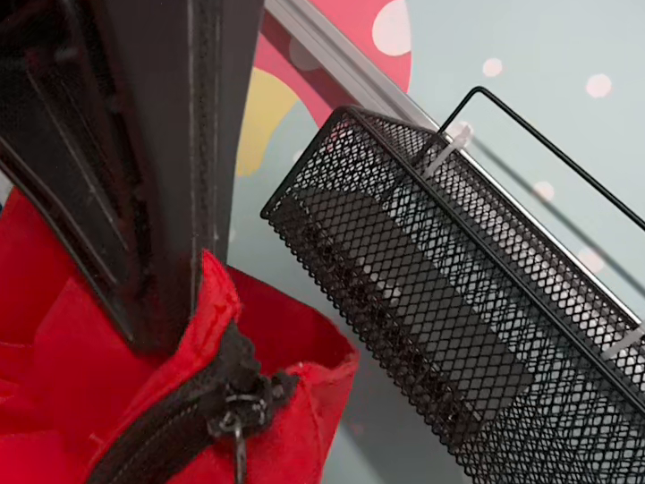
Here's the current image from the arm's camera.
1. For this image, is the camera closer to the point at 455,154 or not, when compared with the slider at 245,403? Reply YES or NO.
NO
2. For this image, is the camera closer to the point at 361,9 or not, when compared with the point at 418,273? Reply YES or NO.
NO
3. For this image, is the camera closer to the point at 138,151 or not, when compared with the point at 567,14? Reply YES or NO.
YES
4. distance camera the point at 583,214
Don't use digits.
forty-eight centimetres
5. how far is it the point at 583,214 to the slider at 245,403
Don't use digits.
forty-two centimetres
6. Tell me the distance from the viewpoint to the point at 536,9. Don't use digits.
fifty centimetres
